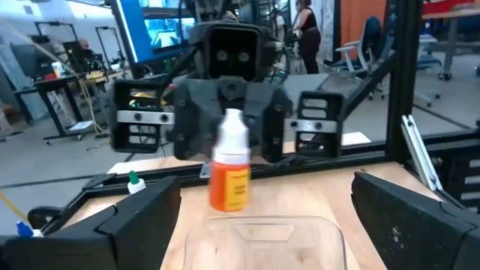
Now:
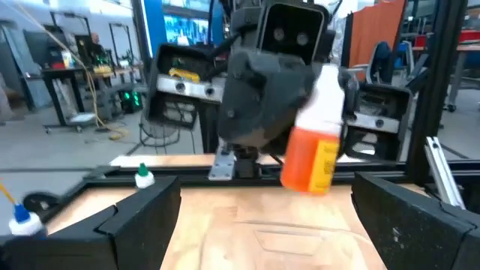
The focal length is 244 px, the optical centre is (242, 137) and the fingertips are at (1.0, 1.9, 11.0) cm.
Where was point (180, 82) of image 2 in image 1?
[137, 113]
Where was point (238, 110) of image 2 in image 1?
[187, 133]
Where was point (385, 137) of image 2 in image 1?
[328, 136]
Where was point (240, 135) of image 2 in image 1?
[192, 155]
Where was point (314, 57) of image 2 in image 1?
[259, 71]
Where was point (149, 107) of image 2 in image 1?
[114, 136]
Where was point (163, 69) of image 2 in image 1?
[123, 102]
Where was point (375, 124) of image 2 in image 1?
[314, 127]
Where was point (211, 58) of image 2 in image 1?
[164, 85]
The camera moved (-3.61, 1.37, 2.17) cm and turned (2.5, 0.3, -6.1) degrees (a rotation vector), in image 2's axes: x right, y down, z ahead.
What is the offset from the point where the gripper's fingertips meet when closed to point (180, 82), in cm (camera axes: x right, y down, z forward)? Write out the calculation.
Same point in image 1: (137, 113)
Lens distortion: small
Without the rotation = (137, 113) rotated by (-2.5, -0.3, 6.1) degrees = (139, 113)
Parallax in x = 139 - 180 = -41 px
Pixels from centre = 139 - 242 = -103 px
Depth = (focal length * move right - pixels from centre * move ahead) / parallax = (244 * (-3.61) - (-103) * 2.17) / (-41) = (-880.84 - (-223.51)) / (-41) = -657.33 / (-41) = 16.0 cm
Right of the camera = (x - centre x) * depth / focal length = (180 - 242) * 16.0 / 244 = -4.1 cm
Down from the camera = (y - centre y) * depth / focal length = (82 - 137) * 16.0 / 244 = -3.6 cm
From the fingertips = (right, down, depth) - fingertips = (-4.1, -3.6, 16.0) - (1.0, 1.9, 11.0) = (-5.1, -5.5, 5.0) cm
Would the fingertips close on that exact spot? no
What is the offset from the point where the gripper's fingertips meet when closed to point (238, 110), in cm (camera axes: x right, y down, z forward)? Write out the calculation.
Same point in image 1: (187, 133)
Lens distortion: small
Without the rotation = (187, 133) rotated by (-2.5, -0.3, 6.1) degrees = (186, 138)
Parallax in x = 186 - 238 = -52 px
Pixels from centre = 186 - 242 = -56 px
Depth = (focal length * move right - pixels from centre * move ahead) / parallax = (244 * (-3.61) - (-56) * 2.17) / (-52) = (-880.84 - (-121.52)) / (-52) = -759.32 / (-52) = 14.6 cm
Right of the camera = (x - centre x) * depth / focal length = (238 - 242) * 14.6 / 244 = -0.2 cm
Down from the camera = (y - centre y) * depth / focal length = (110 - 137) * 14.6 / 244 = -1.6 cm
From the fingertips = (right, down, depth) - fingertips = (-0.2, -1.6, 14.6) - (1.0, 1.9, 11.0) = (-1.2, -3.5, 3.6) cm
Would the fingertips close on that exact spot? no
